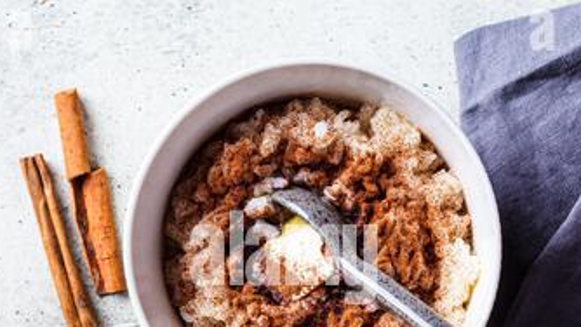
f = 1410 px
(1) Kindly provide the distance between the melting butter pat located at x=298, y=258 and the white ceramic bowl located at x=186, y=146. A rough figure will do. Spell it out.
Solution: seven centimetres
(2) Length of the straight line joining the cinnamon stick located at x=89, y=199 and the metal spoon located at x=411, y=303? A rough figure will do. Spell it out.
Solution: seventeen centimetres
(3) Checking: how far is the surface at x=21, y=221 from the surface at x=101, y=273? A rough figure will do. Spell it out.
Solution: five centimetres
